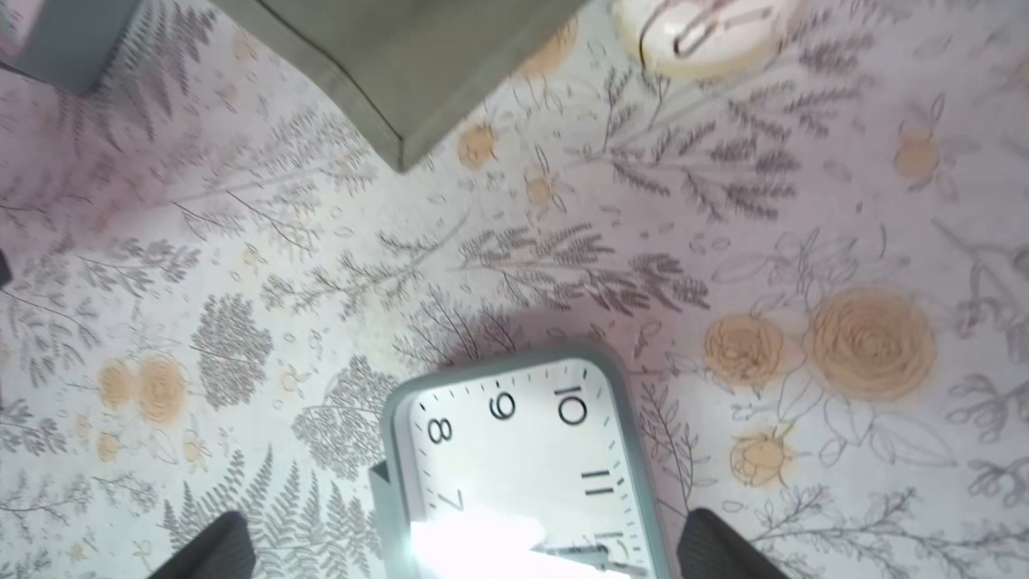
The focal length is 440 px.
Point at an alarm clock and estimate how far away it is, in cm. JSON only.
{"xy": [526, 482], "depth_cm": 17.5}
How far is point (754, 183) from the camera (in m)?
0.18
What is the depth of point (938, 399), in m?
0.16
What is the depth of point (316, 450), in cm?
24.0
